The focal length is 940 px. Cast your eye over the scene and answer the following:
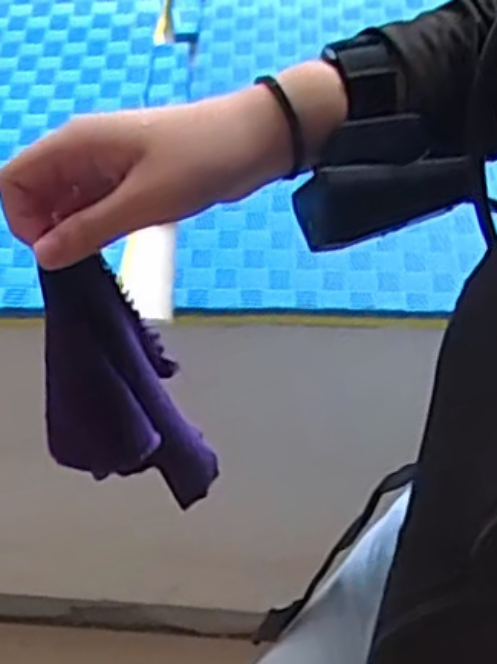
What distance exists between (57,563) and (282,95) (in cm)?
85.3

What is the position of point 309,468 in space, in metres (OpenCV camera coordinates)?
(0.058, 0.134, 0.934)

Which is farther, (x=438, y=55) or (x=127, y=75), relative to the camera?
(x=127, y=75)

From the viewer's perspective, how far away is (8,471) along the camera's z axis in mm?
972

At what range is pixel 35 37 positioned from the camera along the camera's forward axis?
104.8cm

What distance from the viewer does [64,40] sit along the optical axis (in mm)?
1041

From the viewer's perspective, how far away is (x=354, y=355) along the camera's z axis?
2.866 ft

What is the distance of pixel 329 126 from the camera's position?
411 mm

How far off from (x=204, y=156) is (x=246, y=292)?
1.326 ft

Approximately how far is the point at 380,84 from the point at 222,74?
60.2 cm

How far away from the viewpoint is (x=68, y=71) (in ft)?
3.306

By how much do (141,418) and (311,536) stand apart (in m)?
0.543

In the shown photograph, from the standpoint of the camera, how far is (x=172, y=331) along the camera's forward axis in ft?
2.690

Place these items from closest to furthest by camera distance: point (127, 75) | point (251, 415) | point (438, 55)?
point (438, 55)
point (251, 415)
point (127, 75)

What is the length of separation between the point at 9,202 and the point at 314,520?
2.130ft

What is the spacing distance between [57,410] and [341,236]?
173 millimetres

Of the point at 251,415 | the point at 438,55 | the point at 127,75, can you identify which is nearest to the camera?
the point at 438,55

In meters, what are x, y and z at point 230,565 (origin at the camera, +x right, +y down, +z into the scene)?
(-0.023, 0.284, 1.144)

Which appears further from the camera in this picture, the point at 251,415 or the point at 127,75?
the point at 127,75

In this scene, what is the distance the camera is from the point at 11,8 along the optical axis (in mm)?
1068

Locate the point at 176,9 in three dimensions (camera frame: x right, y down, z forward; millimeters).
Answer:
(-82, -358, 1075)

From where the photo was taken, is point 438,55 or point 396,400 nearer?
point 438,55

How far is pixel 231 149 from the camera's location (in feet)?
1.325
